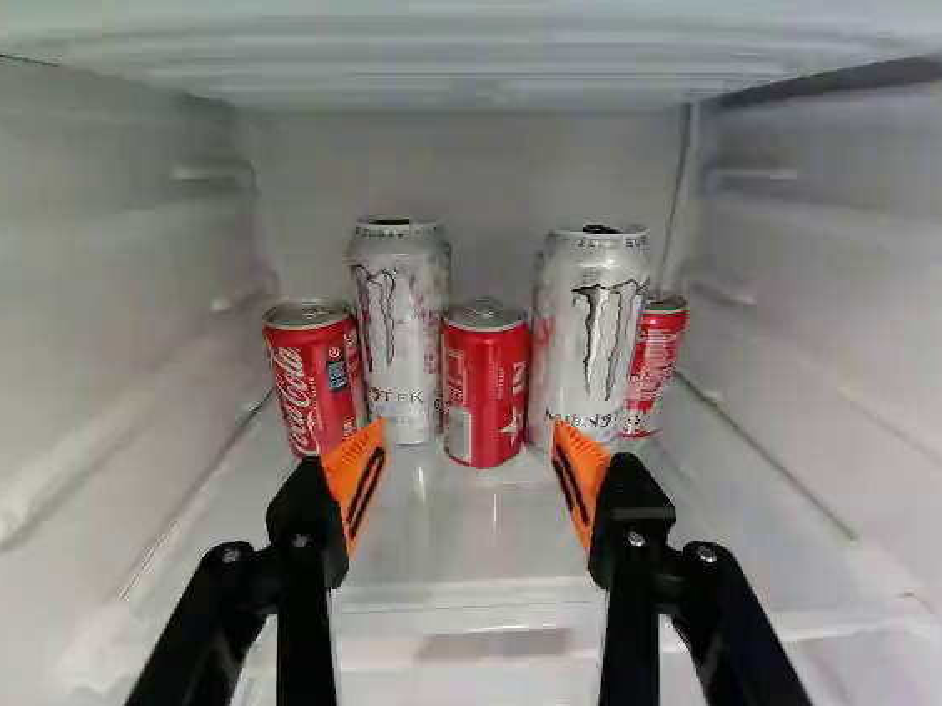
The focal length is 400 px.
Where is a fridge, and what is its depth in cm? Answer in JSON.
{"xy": [161, 131], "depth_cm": 22.2}
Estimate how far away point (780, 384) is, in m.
0.27
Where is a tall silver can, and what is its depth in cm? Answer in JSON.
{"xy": [400, 256], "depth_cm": 23.2}
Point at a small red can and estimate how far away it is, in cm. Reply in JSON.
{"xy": [485, 334], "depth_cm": 23.0}
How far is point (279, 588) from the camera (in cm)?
10.8
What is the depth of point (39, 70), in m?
0.15
